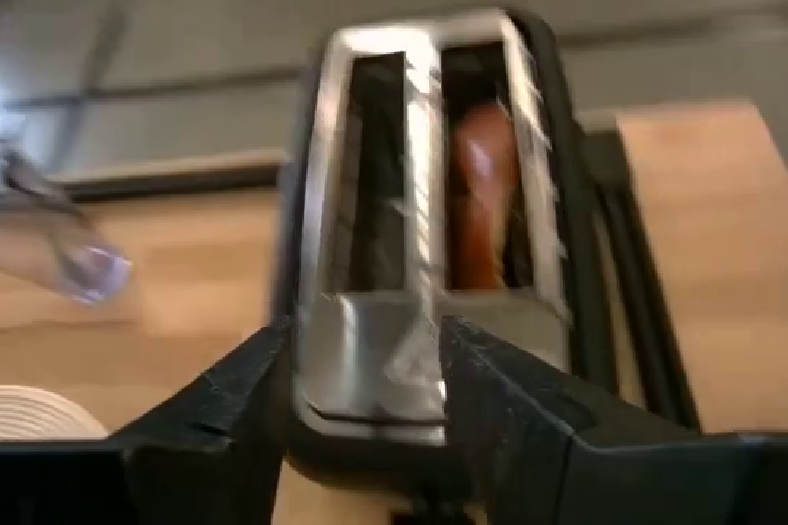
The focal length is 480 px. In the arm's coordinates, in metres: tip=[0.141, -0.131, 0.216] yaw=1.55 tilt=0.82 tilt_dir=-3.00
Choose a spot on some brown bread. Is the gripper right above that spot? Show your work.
Brown bread: at (483, 184)
Spot straight below the gripper: (407, 393)
Gap right in the picture ≈ 0.036 m
Gap up in the picture ≈ 0.084 m
Picture right, in the arm's axes = (cos(yaw), sin(yaw)) = (cos(1.55), sin(1.55)) = (0.021, 1.000)
Picture up, in the arm's axes = (-sin(yaw), cos(yaw)) = (-1.000, 0.021)
Move = gap right · picture right + gap up · picture up = 0.036 · (0.021, 1.000) + 0.084 · (-1.000, 0.021) = (-0.083, 0.038) m
Goal = tip + move = (0.141, -0.131) + (-0.083, 0.038) = (0.058, -0.093) m
Length of the move = √((-0.083)² + 0.038²) = 0.091 m
Lined up (within 0.02 m)? 0.091 ≥ 0.02, so no
